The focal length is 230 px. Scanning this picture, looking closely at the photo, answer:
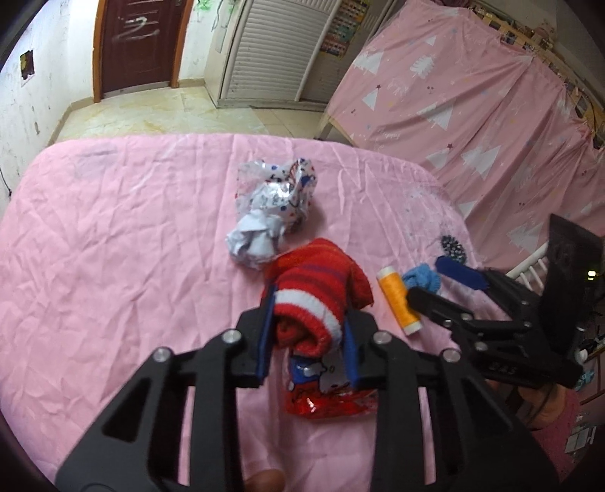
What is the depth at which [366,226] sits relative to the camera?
21.5 centimetres

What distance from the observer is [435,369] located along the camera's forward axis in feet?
0.206

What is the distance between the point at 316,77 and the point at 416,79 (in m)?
1.131

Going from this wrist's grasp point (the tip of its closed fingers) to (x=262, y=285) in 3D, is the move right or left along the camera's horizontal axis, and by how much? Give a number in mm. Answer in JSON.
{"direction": "left", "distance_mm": 28}

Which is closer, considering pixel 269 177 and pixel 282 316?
pixel 282 316

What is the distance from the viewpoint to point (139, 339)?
0.317ft

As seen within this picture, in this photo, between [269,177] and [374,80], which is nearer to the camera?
[269,177]

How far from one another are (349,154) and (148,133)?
1578 millimetres

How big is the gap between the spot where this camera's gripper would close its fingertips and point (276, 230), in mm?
43

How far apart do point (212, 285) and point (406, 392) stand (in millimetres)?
120

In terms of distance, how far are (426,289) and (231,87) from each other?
1972 millimetres

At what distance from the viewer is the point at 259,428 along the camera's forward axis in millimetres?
93

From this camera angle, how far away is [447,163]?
1.070 m

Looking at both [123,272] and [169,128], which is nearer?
[123,272]

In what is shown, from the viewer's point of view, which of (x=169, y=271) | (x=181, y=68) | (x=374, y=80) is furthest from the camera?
(x=181, y=68)

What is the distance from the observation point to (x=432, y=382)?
61 millimetres

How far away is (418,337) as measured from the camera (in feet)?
0.532

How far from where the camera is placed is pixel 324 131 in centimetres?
169.3

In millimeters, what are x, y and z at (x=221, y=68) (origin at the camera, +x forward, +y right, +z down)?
(1356, -649, -1312)

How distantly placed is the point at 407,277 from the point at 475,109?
130.5cm

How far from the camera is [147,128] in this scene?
4.002 ft

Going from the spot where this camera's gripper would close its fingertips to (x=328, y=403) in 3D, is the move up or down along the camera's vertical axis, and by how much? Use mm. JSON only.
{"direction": "down", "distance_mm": 48}

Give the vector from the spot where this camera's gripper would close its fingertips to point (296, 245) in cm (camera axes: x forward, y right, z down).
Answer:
(4.4, -0.7, -3.1)

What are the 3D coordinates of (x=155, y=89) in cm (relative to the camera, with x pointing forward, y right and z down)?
(153.3, -143.1, -142.7)

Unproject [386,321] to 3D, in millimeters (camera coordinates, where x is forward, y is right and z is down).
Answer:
(163, 61, 62)

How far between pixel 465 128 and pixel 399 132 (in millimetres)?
414

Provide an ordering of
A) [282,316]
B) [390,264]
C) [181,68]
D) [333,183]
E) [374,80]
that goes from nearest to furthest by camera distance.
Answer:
[282,316] < [390,264] < [333,183] < [374,80] < [181,68]
